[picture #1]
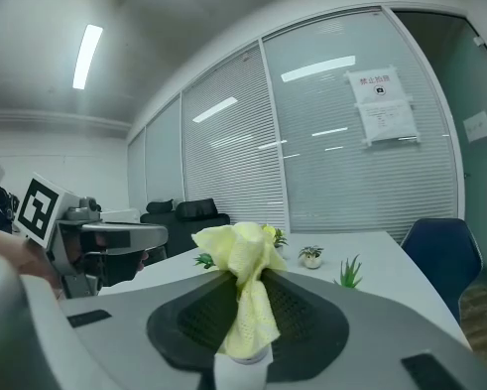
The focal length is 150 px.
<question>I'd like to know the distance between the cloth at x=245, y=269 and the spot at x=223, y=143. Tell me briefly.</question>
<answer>roughly 1293 millimeters</answer>
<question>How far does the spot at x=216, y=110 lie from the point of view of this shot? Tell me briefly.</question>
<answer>1315 millimeters, roughly.</answer>
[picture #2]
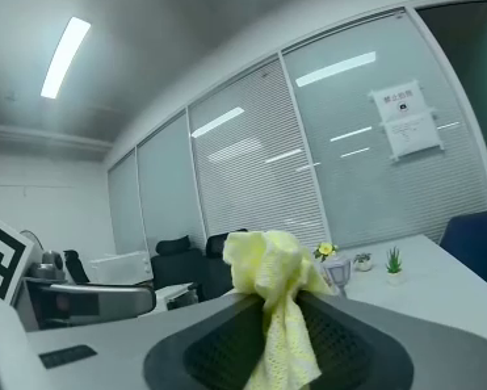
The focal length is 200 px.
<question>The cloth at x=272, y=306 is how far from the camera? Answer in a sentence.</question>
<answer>Its depth is about 99 millimeters.</answer>
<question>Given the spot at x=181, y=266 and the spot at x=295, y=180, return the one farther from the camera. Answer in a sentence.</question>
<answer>It would be the spot at x=181, y=266.</answer>
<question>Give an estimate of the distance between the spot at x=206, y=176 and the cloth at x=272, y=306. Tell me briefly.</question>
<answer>~1857 millimeters</answer>
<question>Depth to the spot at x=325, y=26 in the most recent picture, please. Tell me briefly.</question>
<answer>Estimated at 1217 millimeters.</answer>
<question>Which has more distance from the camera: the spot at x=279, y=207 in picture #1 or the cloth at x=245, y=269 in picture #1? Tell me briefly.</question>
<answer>Probably the spot at x=279, y=207 in picture #1.</answer>
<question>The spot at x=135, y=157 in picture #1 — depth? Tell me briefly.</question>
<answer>Roughly 2597 millimeters from the viewpoint.</answer>
